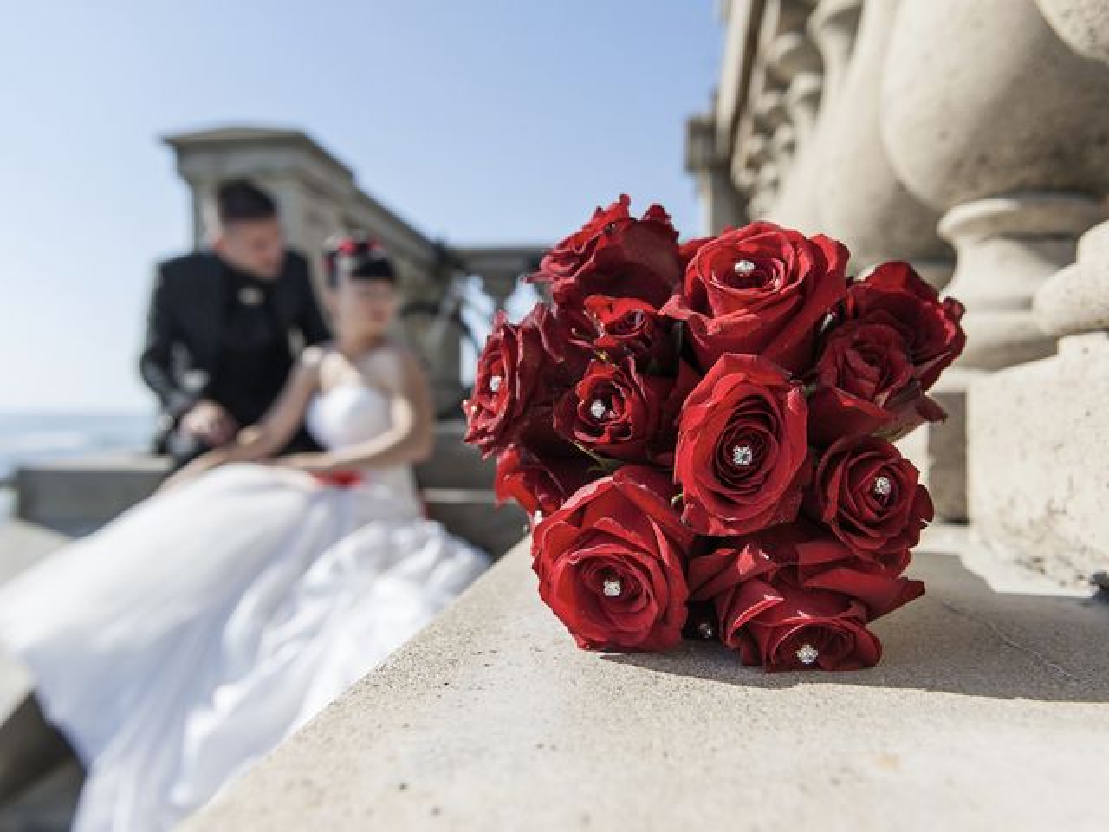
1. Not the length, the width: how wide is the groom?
roughly 43 cm
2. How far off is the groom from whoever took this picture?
roughly 257 cm
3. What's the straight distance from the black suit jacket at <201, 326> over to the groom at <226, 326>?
roughly 6 cm
